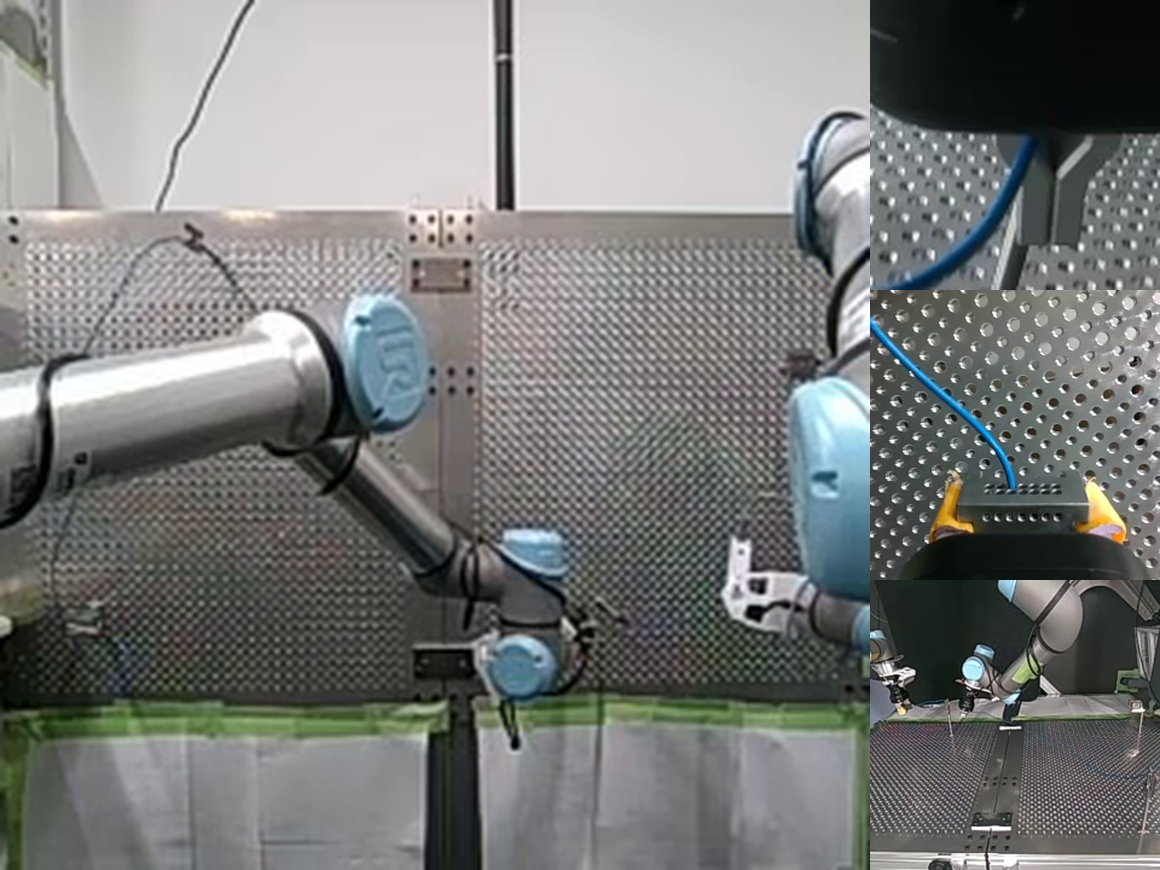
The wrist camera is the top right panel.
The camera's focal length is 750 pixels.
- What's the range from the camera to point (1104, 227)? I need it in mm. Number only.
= 344
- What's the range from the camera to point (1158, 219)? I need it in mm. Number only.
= 363
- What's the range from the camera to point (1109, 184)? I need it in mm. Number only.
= 392
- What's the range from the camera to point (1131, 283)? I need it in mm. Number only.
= 298
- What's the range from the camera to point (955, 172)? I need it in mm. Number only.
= 360
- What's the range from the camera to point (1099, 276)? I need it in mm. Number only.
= 297
